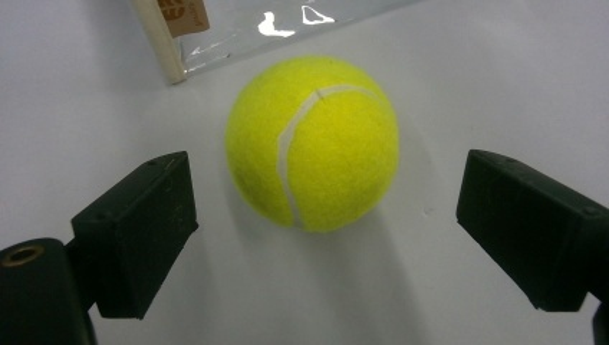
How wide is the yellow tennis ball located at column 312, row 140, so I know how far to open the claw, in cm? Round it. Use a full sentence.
In reality, the yellow tennis ball located at column 312, row 140 is 6 cm wide.

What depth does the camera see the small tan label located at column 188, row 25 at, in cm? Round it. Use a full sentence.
The z-distance from the camera to the small tan label located at column 188, row 25 is 14 cm.

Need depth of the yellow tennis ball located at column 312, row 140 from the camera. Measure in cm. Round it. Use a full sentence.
The yellow tennis ball located at column 312, row 140 lies at roughly 9 cm from the camera.

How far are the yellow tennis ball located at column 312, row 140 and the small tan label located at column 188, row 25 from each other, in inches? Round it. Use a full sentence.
The vector from the yellow tennis ball located at column 312, row 140 to the small tan label located at column 188, row 25 has a length of 4 in.

